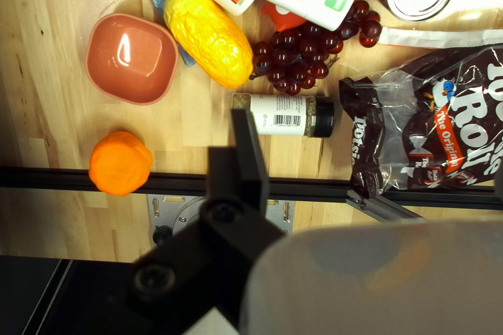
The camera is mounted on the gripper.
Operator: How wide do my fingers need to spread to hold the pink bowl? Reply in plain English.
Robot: The pink bowl: about 95 mm.
